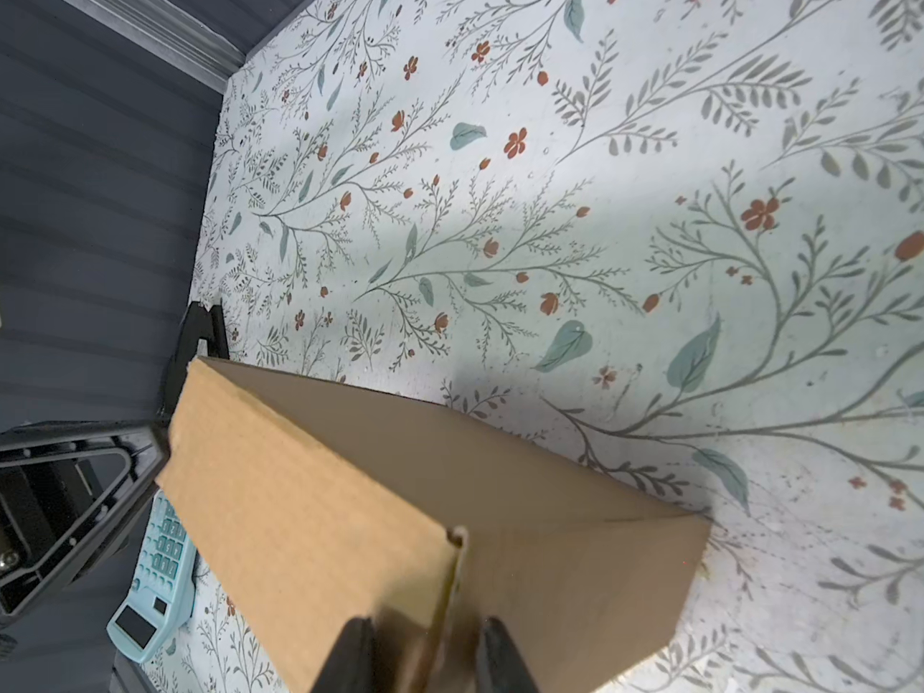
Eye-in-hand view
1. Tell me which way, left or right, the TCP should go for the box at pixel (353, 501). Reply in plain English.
From the hand's current position, the box is to the left.
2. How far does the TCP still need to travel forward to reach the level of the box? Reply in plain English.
Looking down the gripper's axis, the fingertips are behind the box by 22 mm.
